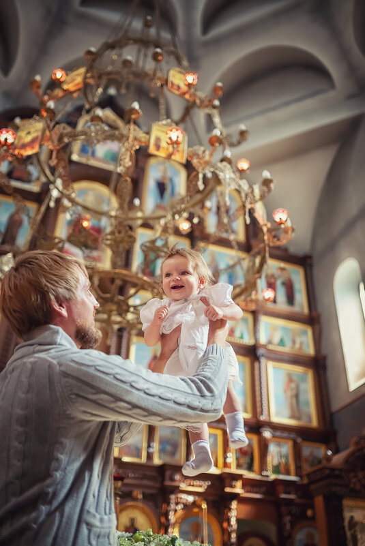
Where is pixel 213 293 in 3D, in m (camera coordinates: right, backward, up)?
(0.13, -2.05, -0.09)

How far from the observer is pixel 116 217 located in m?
6.16

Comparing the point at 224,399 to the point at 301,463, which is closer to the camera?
the point at 224,399

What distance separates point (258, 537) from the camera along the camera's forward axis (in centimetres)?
963

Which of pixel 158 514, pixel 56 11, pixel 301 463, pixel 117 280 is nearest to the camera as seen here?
pixel 117 280

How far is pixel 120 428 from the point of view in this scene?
5.74 ft

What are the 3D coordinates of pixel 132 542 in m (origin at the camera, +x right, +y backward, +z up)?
(-0.27, -2.62, -1.47)

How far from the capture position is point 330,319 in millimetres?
12836

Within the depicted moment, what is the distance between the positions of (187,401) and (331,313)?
12.1 metres

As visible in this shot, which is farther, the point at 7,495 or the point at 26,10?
the point at 26,10

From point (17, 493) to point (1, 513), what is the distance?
6 centimetres

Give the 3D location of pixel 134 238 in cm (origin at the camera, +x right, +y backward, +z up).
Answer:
(-62, -625, 45)

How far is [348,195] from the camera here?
12898 mm

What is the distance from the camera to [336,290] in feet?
42.3

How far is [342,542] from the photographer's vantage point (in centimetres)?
693

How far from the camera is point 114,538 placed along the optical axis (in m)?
1.40

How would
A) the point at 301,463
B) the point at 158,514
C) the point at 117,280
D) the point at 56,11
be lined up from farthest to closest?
the point at 56,11 > the point at 301,463 > the point at 158,514 > the point at 117,280

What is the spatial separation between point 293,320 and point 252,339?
1.50m

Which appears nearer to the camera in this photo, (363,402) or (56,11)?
(363,402)

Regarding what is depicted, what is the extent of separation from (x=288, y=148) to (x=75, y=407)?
13697mm

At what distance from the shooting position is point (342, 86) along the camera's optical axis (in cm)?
1316

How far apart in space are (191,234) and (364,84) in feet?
20.1

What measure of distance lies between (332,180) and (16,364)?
13619mm
